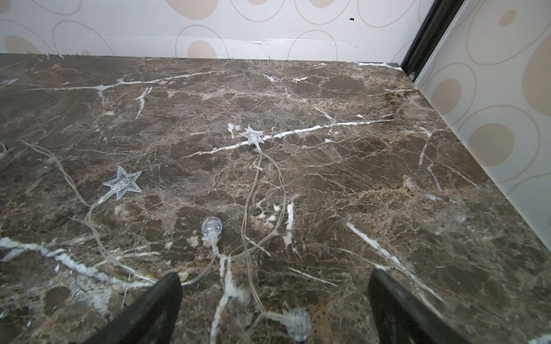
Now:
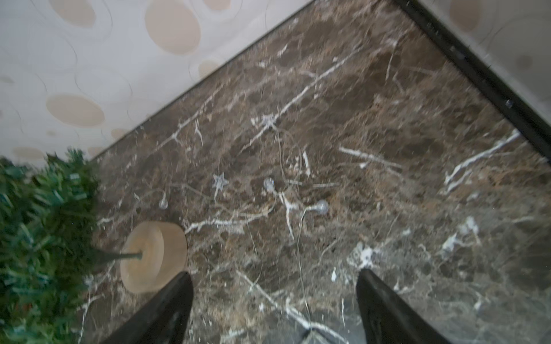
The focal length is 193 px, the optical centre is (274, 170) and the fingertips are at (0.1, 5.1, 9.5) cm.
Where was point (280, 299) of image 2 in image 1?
out of view
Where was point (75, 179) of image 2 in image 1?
out of view
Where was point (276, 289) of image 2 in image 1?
out of view
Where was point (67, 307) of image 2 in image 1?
out of view
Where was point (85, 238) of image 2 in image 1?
out of view
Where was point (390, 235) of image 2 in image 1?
out of view
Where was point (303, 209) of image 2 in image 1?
[258, 310]
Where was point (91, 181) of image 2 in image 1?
out of view
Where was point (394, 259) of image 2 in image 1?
out of view
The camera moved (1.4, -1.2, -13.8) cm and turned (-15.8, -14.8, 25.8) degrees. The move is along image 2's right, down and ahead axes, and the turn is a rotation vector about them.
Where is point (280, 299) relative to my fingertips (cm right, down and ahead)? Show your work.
Match in image 1: out of view, so can't triangulate
Depth by eye ≈ 27.0 cm
Right of the camera ≈ 0.9 cm
Down from the camera ≈ 16.8 cm
From the fingertips = (right, down, depth) - fingertips = (0.9, 16.8, 27.0) - (0.1, 5.1, 9.5) = (0.8, 11.7, 17.5) cm
Between the fingers? no
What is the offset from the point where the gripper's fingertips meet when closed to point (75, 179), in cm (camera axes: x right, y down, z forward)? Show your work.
Match in image 1: out of view, so can't triangulate
Depth by eye ≈ 20.5 cm
Right of the camera ≈ -21.2 cm
Down from the camera ≈ 0.8 cm
From the fingertips = (right, down, depth) - fingertips = (-21.2, 0.8, 20.5) - (0.1, 5.1, 9.5) = (-21.3, -4.3, 11.0) cm
Between the fingers? no
